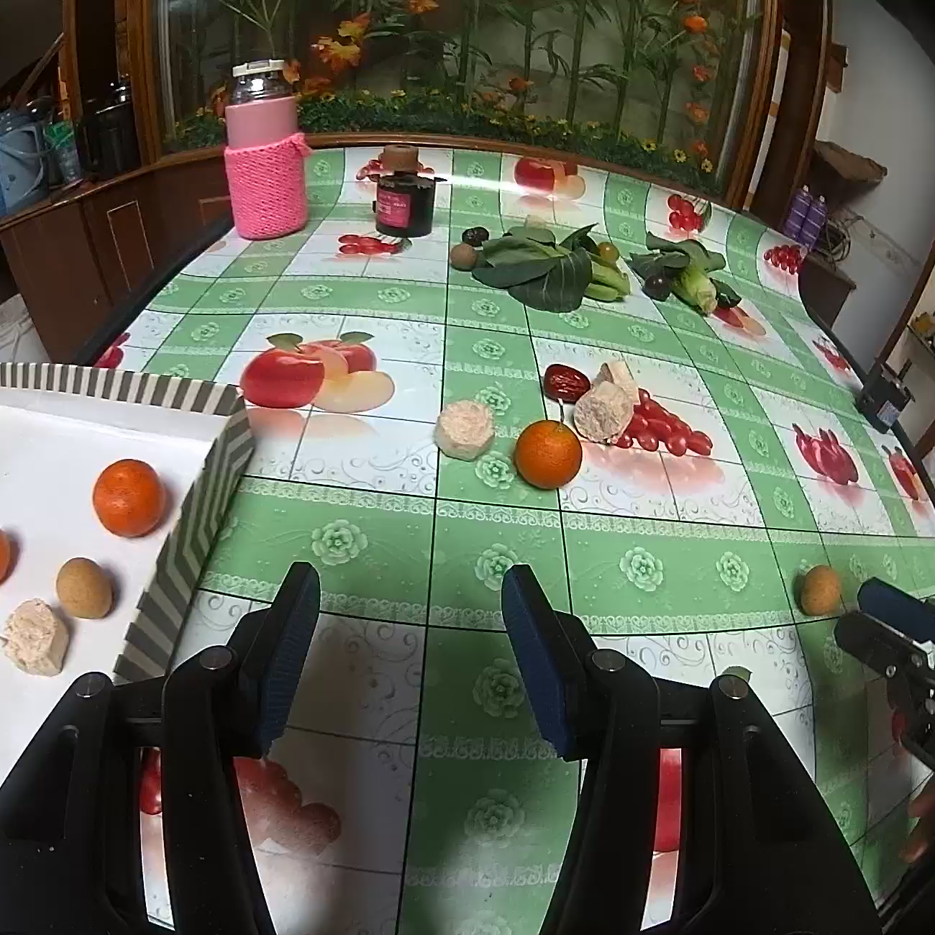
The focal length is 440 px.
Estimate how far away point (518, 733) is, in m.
0.132
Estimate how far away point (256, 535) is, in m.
0.180
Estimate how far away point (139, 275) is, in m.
1.133
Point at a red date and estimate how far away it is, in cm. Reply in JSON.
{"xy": [564, 384], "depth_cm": 23.3}
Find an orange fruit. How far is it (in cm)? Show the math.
Location: (548, 452)
Opposite edges: (513, 454), (581, 454)
Apparent span = 581 - 513 = 68 px
Actual span ≈ 3.1 cm
Depth = focal length × actual span / apparent span = 440 × 3.1 / 68 = 20.1 cm
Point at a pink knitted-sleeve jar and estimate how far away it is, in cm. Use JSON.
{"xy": [264, 177], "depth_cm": 32.8}
